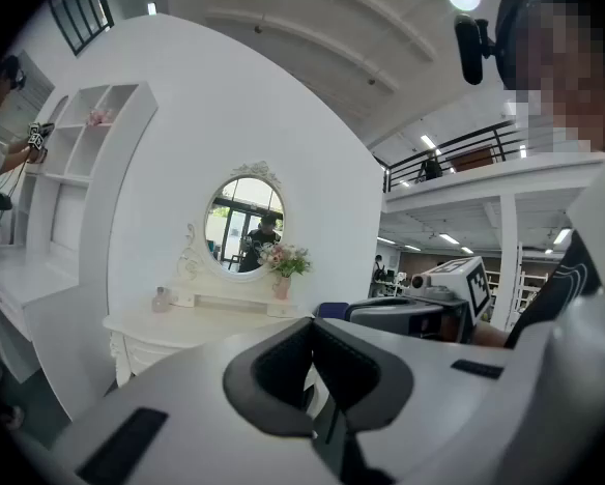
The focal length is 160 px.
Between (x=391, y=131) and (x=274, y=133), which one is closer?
(x=274, y=133)

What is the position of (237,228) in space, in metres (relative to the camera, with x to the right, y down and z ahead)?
(-0.371, -0.080, 0.858)

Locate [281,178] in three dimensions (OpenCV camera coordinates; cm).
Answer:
(-13.0, -38.9, 91.0)

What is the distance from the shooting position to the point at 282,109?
0.895 metres

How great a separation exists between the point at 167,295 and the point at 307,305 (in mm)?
813

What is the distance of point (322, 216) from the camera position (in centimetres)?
103.7

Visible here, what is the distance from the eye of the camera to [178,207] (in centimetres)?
72.2

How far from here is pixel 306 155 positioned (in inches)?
38.33

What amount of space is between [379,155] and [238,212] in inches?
203.26

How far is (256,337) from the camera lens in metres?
0.077

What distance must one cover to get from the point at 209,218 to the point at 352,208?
0.972 meters

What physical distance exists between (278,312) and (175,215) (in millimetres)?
789

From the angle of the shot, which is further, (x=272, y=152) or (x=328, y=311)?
(x=328, y=311)

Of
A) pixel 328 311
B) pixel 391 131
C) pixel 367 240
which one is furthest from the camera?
pixel 391 131

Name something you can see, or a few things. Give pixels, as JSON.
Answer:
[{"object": "small pink bottle", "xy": [162, 300]}, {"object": "oval mirror", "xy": [246, 224]}]

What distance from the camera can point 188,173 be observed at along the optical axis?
72.5cm

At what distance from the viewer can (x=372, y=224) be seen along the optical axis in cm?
124.4

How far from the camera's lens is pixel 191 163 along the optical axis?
0.725m
